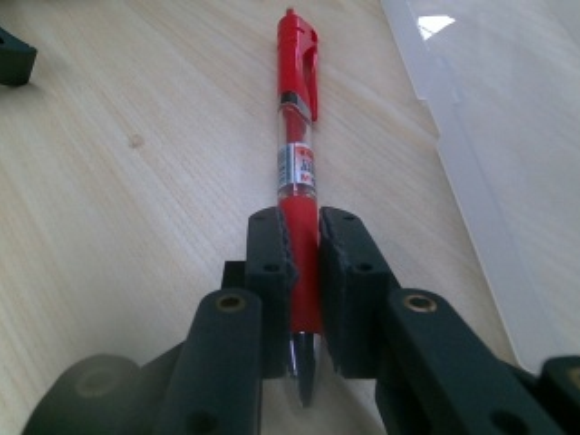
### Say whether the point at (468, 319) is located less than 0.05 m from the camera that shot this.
no

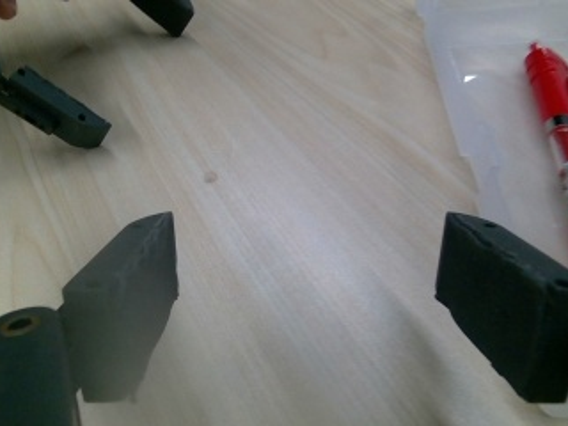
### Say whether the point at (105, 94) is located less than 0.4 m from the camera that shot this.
yes

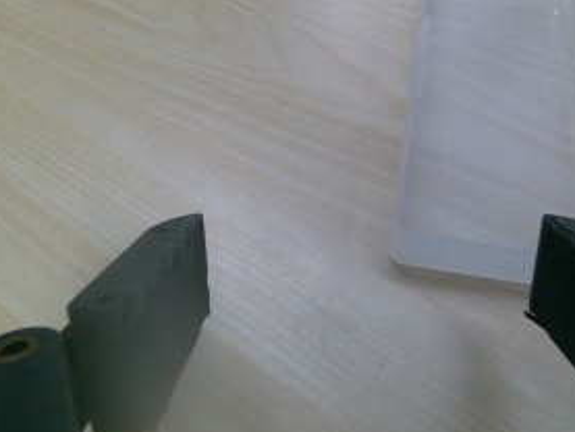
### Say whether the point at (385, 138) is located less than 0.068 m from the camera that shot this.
no

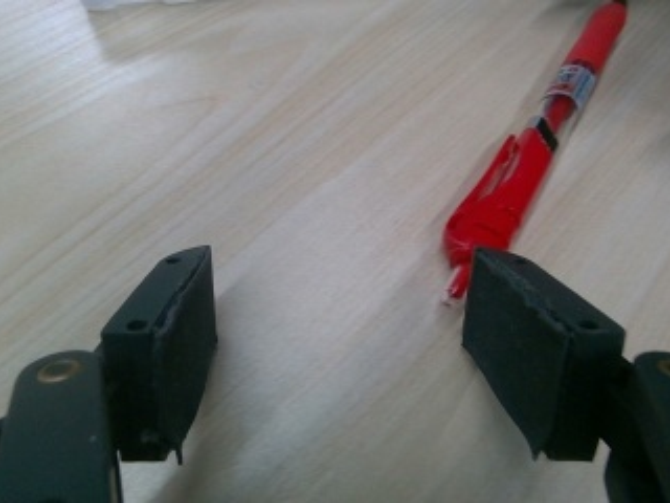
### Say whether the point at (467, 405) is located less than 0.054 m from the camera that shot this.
no

